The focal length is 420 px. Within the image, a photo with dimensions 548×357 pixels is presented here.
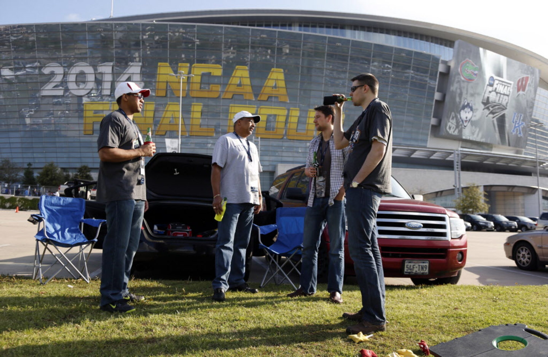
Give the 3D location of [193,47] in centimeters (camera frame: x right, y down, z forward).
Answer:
(-980, -1606, 5094)

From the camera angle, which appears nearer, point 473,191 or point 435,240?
point 435,240

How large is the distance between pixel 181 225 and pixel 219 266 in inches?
71.8

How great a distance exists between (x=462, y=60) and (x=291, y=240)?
63.5m

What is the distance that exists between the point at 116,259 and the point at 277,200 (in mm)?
2931

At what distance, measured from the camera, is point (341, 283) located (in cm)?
444

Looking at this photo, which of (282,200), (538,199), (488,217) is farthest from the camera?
(538,199)

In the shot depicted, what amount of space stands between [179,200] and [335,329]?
3.07m

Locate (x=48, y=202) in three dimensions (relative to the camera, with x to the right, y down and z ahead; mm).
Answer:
(-2943, 314, 5422)

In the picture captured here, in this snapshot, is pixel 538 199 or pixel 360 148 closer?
pixel 360 148

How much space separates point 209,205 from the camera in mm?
5668

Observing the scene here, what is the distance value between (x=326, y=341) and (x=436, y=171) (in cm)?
5712

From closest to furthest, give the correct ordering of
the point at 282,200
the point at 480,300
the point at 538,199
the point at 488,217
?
the point at 480,300, the point at 282,200, the point at 488,217, the point at 538,199

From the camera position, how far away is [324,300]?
175 inches

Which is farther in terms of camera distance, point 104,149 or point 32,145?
point 32,145

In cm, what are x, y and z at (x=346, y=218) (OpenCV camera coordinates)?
(63, 35, 358)

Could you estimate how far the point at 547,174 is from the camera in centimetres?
7244

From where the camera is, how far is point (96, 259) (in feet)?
25.2

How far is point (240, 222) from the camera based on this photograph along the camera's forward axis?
4.71 metres

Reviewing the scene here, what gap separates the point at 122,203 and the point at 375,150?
7.34 ft

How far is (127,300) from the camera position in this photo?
396 cm

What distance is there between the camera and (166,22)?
50.3m

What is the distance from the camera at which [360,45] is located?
54250 mm
